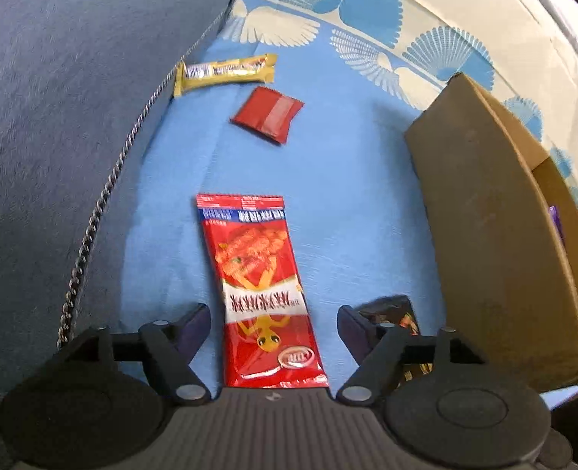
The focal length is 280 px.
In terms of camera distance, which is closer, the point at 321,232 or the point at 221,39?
the point at 321,232

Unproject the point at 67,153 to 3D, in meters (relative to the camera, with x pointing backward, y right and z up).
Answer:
(-0.091, -0.095, 0.036)

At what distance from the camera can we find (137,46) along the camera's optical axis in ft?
0.405

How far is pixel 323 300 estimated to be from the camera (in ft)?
0.645

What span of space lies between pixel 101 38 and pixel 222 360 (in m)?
0.187

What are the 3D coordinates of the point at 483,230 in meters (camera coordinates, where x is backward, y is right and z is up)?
(-0.212, 0.177, 0.005)

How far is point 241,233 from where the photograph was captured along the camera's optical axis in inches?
7.29

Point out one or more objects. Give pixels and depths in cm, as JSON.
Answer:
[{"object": "yellow bar", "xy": [226, 72], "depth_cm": 26.5}, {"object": "dark blue cushion", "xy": [55, 141], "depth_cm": 7.9}, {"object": "small red sachet", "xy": [268, 114], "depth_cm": 26.1}, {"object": "long red snack packet", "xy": [260, 277], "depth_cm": 17.4}]

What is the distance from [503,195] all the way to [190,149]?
27.6 cm

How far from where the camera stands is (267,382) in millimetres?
142

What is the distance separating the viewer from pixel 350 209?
0.250 meters

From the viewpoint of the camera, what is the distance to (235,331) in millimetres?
153

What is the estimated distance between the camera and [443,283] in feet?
0.819

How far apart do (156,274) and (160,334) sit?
90 millimetres

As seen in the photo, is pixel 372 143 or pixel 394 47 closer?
pixel 372 143

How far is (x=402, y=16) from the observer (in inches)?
15.90

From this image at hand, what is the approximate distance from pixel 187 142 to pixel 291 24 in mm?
377

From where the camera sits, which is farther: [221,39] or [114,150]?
[221,39]
